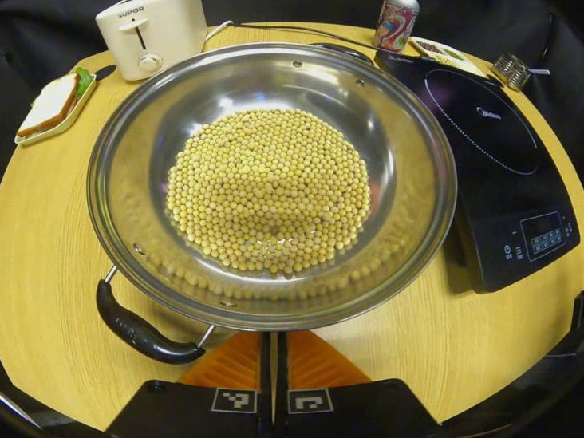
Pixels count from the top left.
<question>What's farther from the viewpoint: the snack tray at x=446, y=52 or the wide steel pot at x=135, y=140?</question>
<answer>snack tray</answer>
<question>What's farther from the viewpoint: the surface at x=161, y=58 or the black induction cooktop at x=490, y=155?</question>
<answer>surface at x=161, y=58</answer>
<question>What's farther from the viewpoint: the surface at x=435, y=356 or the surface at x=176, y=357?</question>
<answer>surface at x=435, y=356</answer>
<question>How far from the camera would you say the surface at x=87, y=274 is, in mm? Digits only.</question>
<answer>179</answer>
